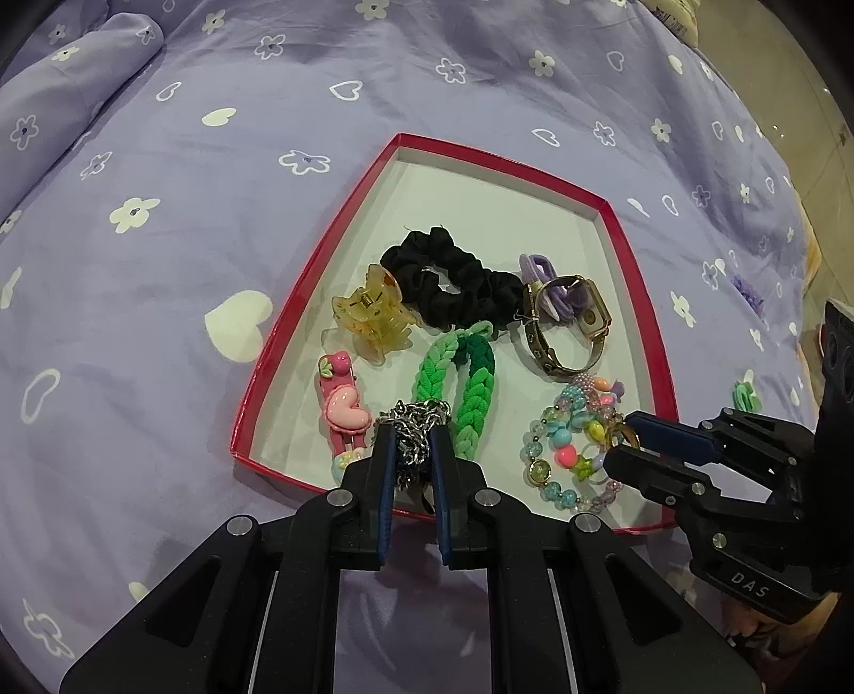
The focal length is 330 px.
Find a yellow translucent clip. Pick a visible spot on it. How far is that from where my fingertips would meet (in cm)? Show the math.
Where the fingertips would meet: at (411, 437), depth ≈ 13.1 cm
Yellow translucent clip: at (374, 314), depth ≈ 15.0 cm
Ahead = object depth − fingertip depth = 15.0 − 13.1 = 1.9 cm
Right of the fingertips ≈ -1.7 cm
Down from the fingertips ≈ -5.2 cm
Total distance = √(ahead² + right² + down²) = √(1.9² + (-1.7)² + (-5.2)²) = 5.8 cm
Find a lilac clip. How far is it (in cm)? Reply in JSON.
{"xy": [559, 302], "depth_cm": 18.8}
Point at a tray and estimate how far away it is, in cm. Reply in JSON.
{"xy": [499, 208], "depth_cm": 25.1}
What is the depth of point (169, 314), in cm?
13.9
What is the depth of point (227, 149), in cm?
21.0
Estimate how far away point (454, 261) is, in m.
0.19
